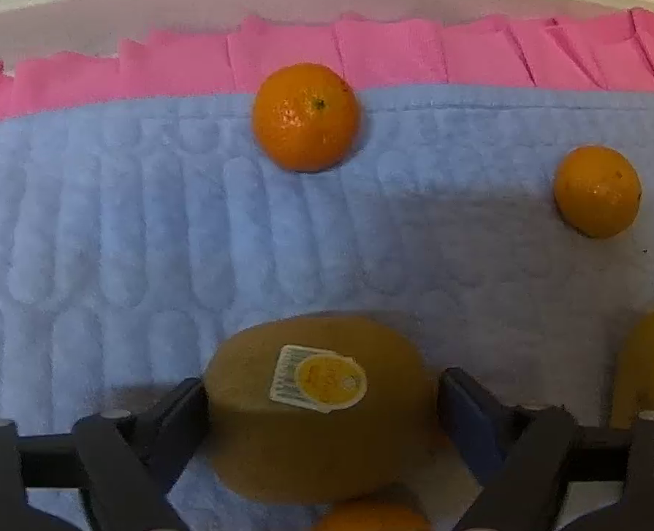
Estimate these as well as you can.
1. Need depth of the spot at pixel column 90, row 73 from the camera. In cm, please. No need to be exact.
It's roughly 21 cm from the lens.
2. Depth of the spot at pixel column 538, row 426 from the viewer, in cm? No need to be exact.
Depth: 9 cm.
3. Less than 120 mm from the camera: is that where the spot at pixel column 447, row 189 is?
no
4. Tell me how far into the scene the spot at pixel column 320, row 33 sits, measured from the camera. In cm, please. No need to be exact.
Depth: 25 cm.
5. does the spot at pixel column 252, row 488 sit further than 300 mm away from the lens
no
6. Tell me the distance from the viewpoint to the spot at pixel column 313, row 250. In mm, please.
192 mm, roughly.
